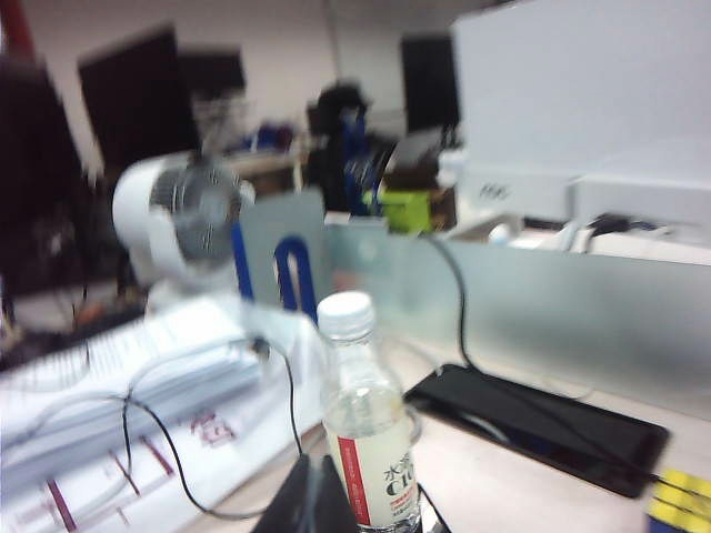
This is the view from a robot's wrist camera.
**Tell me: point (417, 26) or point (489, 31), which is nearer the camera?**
point (489, 31)

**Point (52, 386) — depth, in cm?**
58.0 cm

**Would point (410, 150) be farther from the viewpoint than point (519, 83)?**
yes

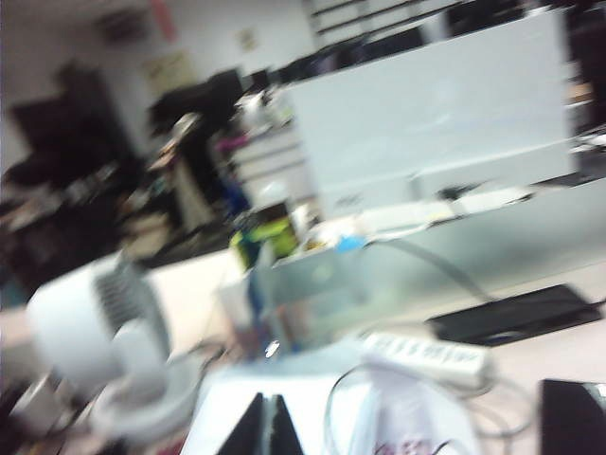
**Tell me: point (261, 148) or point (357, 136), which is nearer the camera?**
point (357, 136)

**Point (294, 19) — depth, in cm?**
533.7 cm

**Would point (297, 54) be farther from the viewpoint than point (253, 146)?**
yes

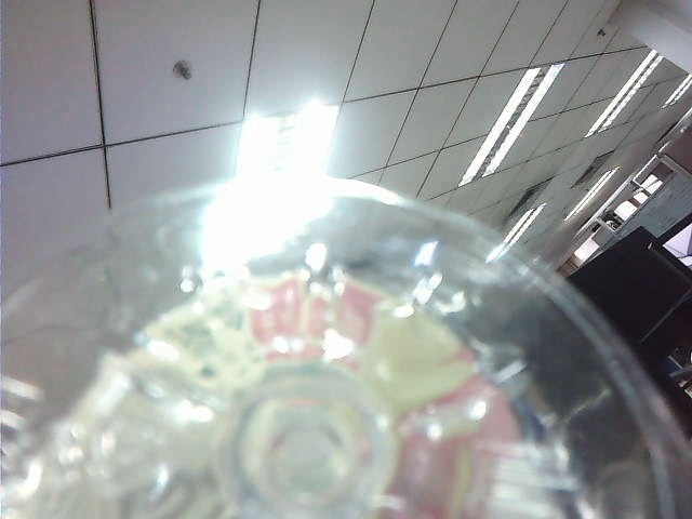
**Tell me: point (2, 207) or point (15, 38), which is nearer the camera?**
point (15, 38)

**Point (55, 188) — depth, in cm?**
194.5 cm

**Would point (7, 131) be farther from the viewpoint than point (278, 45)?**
no

